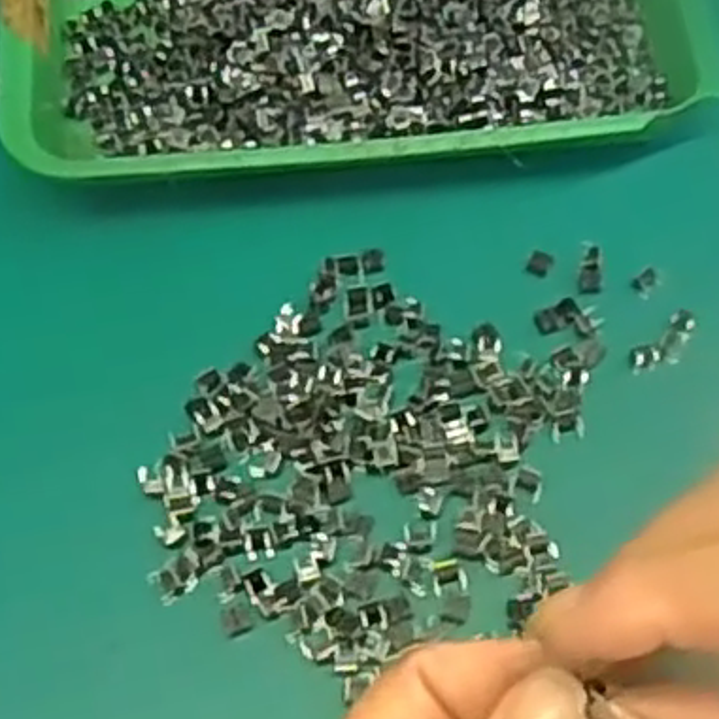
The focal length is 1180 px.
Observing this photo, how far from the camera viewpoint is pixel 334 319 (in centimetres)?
33.6

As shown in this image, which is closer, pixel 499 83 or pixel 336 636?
pixel 336 636

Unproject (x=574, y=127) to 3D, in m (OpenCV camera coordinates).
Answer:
(0.063, -0.068, 0.340)

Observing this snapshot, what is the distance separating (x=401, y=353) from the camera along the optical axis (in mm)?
327

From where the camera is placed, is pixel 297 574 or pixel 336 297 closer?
pixel 297 574

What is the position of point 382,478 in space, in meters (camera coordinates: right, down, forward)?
(0.006, 0.031, 0.310)

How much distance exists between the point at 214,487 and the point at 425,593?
0.06m

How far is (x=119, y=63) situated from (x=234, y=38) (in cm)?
3.7

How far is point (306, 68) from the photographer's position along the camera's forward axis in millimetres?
354

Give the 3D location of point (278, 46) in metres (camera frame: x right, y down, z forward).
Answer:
(-0.025, -0.096, 0.359)

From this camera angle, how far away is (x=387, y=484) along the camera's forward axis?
1.015 feet

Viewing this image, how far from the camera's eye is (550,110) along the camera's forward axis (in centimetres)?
35.8

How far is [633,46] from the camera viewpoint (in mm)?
374

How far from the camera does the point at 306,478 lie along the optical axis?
0.31 meters

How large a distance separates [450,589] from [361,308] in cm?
8.6

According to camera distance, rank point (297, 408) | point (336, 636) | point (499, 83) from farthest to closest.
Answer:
point (499, 83) → point (297, 408) → point (336, 636)

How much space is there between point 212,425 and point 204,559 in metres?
0.04

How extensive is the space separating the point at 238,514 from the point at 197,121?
123 millimetres

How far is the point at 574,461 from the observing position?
31.4 cm

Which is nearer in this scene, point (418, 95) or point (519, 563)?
point (519, 563)

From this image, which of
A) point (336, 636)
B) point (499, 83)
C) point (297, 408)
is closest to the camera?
point (336, 636)

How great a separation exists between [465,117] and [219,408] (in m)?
0.11

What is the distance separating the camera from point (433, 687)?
0.23m
